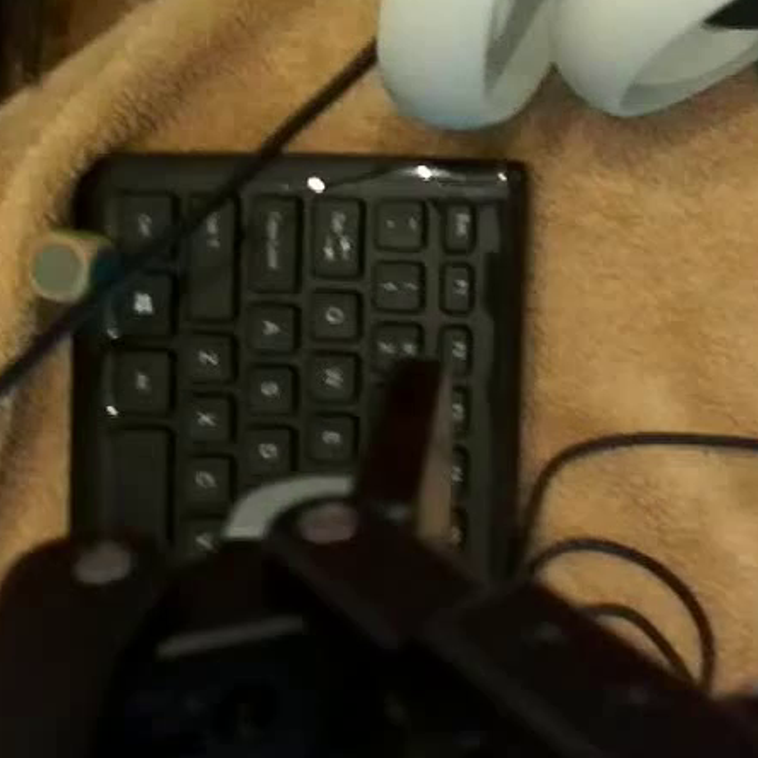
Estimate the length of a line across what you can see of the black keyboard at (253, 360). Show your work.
Real span ≈ 13.5 cm
Edges: (76, 353), (519, 371)
Span in the image = √((519 − 76)² + (371 − 353)²) = 443 px
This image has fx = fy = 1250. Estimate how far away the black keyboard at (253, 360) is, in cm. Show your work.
Depth = focal length × real span / span in the image = 1250 × 13.5 / 443 = 38.1 cm
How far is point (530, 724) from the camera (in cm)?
8.3
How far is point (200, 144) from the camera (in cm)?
39.1
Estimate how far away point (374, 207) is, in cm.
37.6
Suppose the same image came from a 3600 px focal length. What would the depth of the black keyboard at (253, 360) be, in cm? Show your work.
Depth = focal length × real span / span in the image = 3600 × 13.5 / 443 = 109.7 cm
